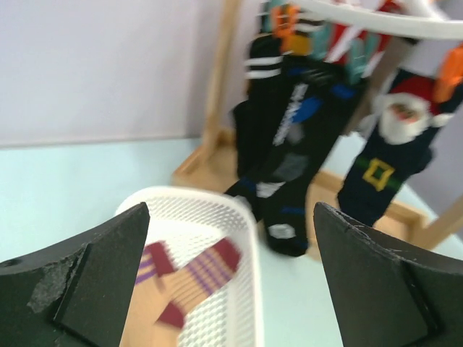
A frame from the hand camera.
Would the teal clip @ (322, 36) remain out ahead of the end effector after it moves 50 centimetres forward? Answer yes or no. No.
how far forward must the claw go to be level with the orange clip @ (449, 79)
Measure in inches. About 8.2 inches.
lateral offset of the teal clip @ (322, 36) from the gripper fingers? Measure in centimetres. 10.9 centimetres to the right.
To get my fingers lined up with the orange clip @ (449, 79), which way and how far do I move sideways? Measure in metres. 0.251 metres to the right.
